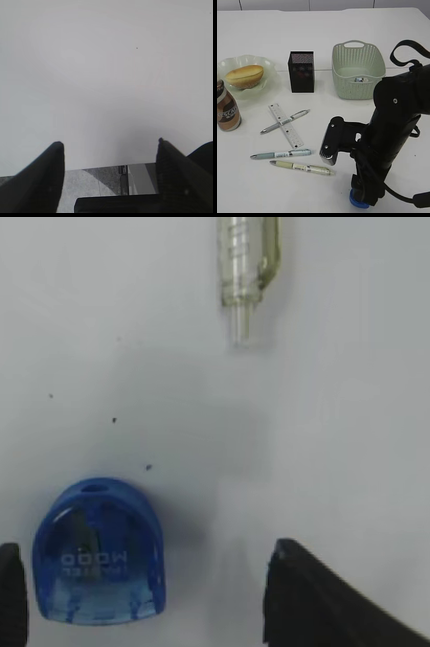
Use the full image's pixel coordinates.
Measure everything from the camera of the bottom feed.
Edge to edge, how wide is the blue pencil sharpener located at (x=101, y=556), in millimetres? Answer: The physical width of the blue pencil sharpener located at (x=101, y=556) comes out to 36 millimetres.
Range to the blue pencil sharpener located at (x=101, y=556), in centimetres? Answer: In this image, the depth of the blue pencil sharpener located at (x=101, y=556) is roughly 14 centimetres.
